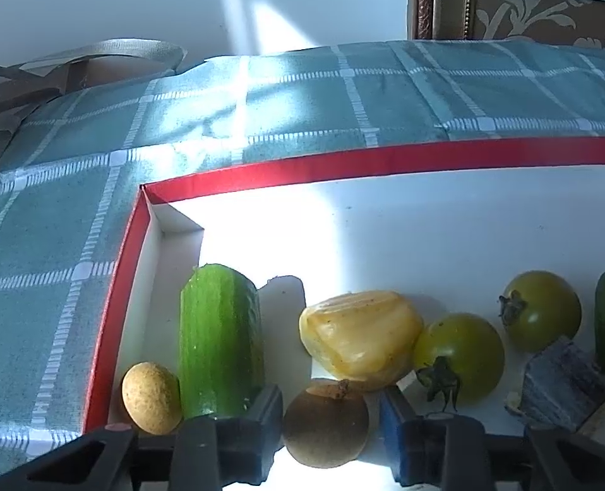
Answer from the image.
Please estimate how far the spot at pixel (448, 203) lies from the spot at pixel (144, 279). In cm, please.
16.4 cm
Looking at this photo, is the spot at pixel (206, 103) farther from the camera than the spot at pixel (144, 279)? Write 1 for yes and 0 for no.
1
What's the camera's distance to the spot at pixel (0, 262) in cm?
25.7 cm
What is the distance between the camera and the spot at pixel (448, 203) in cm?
25.0 cm
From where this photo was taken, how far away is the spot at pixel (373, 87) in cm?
37.3 cm
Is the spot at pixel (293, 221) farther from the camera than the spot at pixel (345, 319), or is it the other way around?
the spot at pixel (293, 221)
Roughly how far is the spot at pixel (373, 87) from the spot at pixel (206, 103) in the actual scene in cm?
13.8 cm
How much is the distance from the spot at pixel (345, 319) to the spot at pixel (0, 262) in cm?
22.7 cm
